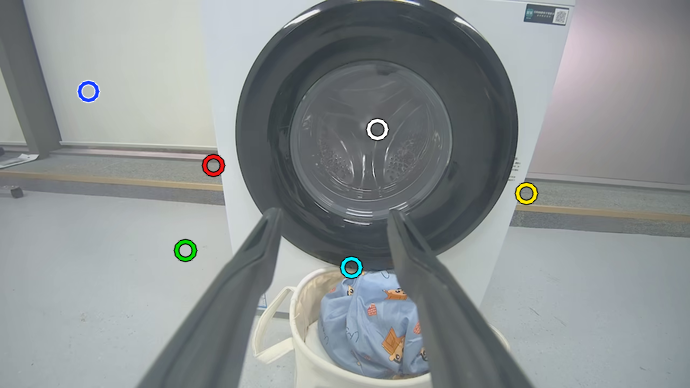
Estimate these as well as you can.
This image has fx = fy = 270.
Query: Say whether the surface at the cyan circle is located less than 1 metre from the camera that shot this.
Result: yes
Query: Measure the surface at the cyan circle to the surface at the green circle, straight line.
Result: 0.70 metres
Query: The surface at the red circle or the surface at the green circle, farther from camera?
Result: the surface at the red circle
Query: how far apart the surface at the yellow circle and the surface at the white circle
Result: 1.18 metres
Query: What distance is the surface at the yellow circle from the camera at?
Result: 1.31 metres
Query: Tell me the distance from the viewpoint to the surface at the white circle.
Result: 0.51 metres
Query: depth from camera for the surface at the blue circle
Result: 1.42 metres
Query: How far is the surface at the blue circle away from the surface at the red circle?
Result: 0.84 metres
